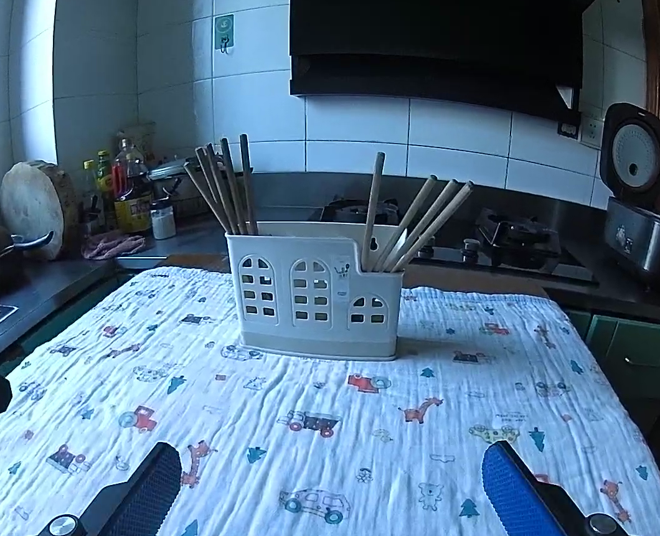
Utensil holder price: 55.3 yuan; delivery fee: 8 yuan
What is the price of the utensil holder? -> The utensil holder costs 55.3 yuan.
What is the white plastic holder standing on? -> A white cloth with printed pictures
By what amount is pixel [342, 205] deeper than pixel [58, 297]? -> The depth of pixel [342, 205] exceeds that of pixel [58, 297] by 38.0 centimetres.
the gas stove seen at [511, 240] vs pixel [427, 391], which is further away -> Of the gas stove seen at [511, 240] and pixel [427, 391], the more distant from the viewpoint is the gas stove seen at [511, 240].
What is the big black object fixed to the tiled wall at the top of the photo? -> It is a range hood.
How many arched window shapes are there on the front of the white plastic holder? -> There are three arched window shapes.
